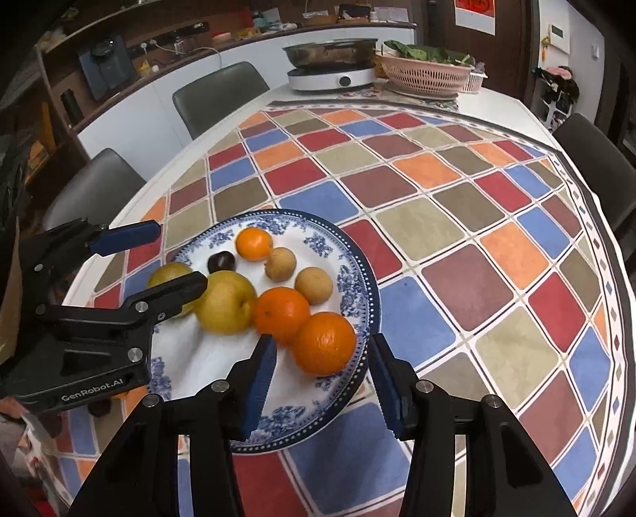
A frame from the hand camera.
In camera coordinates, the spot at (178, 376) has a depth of 16 centimetres.
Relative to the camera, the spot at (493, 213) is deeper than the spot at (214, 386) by 14 centimetres.
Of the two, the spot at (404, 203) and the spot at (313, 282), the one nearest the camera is the spot at (313, 282).
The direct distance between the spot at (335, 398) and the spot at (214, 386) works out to 9 centimetres.
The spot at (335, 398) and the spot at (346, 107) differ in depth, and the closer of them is the spot at (335, 398).
